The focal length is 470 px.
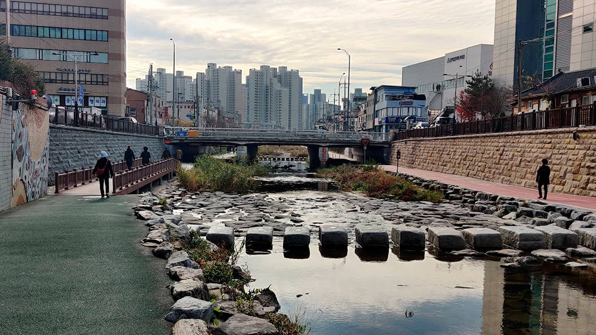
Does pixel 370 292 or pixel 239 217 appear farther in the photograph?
pixel 239 217

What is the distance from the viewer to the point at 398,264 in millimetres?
11484

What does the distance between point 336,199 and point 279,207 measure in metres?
4.92

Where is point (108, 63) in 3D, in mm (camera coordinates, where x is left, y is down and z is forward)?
(26974, -14769, 66625)

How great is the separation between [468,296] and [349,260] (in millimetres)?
3406

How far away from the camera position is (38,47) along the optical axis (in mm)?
65062

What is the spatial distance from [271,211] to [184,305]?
46.7 ft

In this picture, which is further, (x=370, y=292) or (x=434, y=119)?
(x=434, y=119)

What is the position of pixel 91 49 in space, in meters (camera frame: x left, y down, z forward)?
(29.35, -16.82, 66.56)

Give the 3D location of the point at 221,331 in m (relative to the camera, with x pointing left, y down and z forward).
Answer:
(0.92, 1.98, 5.66)

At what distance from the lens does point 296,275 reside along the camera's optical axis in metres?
10.4

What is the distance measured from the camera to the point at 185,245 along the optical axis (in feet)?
34.7

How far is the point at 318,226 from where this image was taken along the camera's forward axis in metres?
16.7

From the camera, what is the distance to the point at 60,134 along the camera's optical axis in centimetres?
2580

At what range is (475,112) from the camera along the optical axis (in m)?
59.1

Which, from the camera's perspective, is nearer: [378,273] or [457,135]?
[378,273]

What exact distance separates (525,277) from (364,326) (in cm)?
471

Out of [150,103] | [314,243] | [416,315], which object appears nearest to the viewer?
[416,315]

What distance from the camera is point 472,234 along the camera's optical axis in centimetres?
1316

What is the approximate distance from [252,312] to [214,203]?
1627 centimetres

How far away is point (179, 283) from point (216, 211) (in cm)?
1299

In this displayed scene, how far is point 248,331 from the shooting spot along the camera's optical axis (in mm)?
5684

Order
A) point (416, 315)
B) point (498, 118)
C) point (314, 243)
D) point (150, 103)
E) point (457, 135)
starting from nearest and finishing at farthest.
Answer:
1. point (416, 315)
2. point (314, 243)
3. point (498, 118)
4. point (457, 135)
5. point (150, 103)
